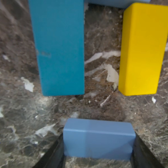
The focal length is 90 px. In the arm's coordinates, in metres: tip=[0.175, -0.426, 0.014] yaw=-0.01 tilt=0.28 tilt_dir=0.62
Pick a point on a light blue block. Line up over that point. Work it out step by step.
Light blue block: at (97, 136)
Where the gripper would land: (98, 136)
Offset right in the image ≈ -0.003 m
Offset up in the image ≈ 0.013 m
Image right, in the arm's axes = (cos(yaw), sin(yaw)) = (cos(-0.01), sin(-0.01)) = (1.000, -0.010)
Image up, in the arm's axes = (-sin(yaw), cos(yaw)) = (0.010, 1.000)
Move = offset right × image right + offset up × image up = -0.003 × (1.000, -0.010) + 0.013 × (0.010, 1.000) = (-0.003, 0.013) m
New position = tip + move = (0.175, -0.426) + (-0.003, 0.013) = (0.172, -0.413) m
Length of the move = √((-0.003)² + 0.013²) = 0.013 m
Lined up before the move (within 0.02 m)? 0.013 < 0.02, so yes
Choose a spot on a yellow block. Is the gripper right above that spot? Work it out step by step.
Yellow block: at (143, 49)
Where the gripper would land: (98, 136)
Offset right in the image ≈ 0.033 m
Offset up in the image ≈ 0.078 m
Image right, in the arm's axes = (cos(yaw), sin(yaw)) = (cos(-0.01), sin(-0.01)) = (1.000, -0.010)
Image up, in the arm's axes = (-sin(yaw), cos(yaw)) = (0.010, 1.000)
Move = offset right × image right + offset up × image up = 0.033 × (1.000, -0.010) + 0.078 × (0.010, 1.000) = (0.034, 0.078) m
New position = tip + move = (0.175, -0.426) + (0.034, 0.078) = (0.209, -0.348) m
Length of the move = √(0.034² + 0.078²) = 0.085 m
Lined up (within 0.02 m)? 0.085 ≥ 0.02, so no
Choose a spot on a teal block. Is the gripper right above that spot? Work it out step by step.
Teal block: at (59, 47)
Where the gripper would land: (98, 136)
Offset right in the image ≈ -0.026 m
Offset up in the image ≈ 0.079 m
Image right, in the arm's axes = (cos(yaw), sin(yaw)) = (cos(-0.01), sin(-0.01)) = (1.000, -0.010)
Image up, in the arm's axes = (-sin(yaw), cos(yaw)) = (0.010, 1.000)
Move = offset right × image right + offset up × image up = -0.026 × (1.000, -0.010) + 0.079 × (0.010, 1.000) = (-0.025, 0.079) m
New position = tip + move = (0.175, -0.426) + (-0.025, 0.079) = (0.150, -0.347) m
Length of the move = √((-0.025)² + 0.079²) = 0.083 m
Lined up (within 0.02 m)? 0.083 ≥ 0.02, so no
